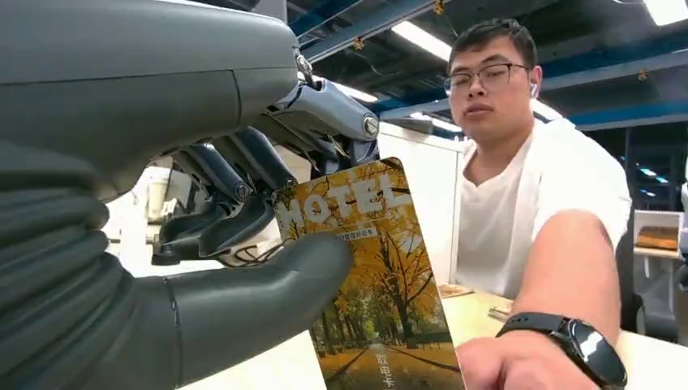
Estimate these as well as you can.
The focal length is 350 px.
Operator: What's the camera depth reading for pixel 406,130, in cm? Tell me briefly.
Robot: 51.7 cm from the camera.
